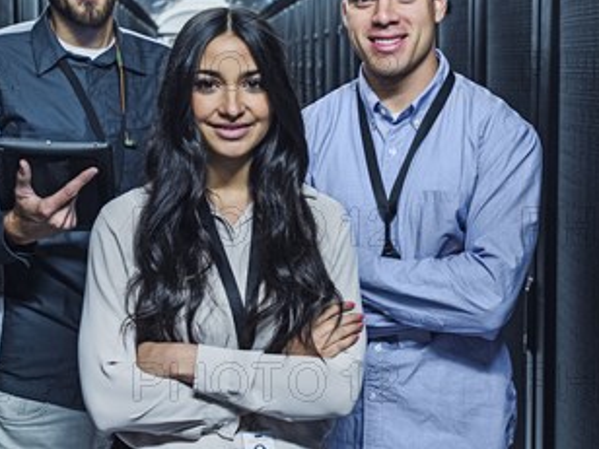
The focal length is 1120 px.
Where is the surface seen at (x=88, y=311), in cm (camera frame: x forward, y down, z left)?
(199, 15, 37)

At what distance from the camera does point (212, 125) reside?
210 cm

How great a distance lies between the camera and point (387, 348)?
93.3 inches

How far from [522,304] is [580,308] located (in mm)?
420

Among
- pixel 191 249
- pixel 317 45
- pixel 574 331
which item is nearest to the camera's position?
pixel 191 249

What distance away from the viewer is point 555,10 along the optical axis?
2812 mm

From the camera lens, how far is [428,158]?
2.32 meters

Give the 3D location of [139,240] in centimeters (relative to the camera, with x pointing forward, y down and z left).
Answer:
(200, 3, 28)

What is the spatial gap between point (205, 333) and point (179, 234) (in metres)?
0.19

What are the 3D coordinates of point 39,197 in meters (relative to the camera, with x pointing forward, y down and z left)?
(2.10, -0.05, 0.48)

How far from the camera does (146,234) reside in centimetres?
201

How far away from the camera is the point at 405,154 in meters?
2.35

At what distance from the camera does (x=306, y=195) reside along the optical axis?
2125mm

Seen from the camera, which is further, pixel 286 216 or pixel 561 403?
pixel 561 403

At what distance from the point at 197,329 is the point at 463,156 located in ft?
2.18

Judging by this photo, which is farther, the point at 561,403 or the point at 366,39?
the point at 561,403

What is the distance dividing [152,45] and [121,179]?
0.98 feet

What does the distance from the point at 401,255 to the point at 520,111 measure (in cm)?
90

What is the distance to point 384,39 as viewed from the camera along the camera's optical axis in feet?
7.66

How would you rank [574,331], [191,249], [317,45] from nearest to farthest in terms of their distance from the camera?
[191,249], [574,331], [317,45]

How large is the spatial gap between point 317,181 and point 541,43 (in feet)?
2.84

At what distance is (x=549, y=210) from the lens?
2.99 metres
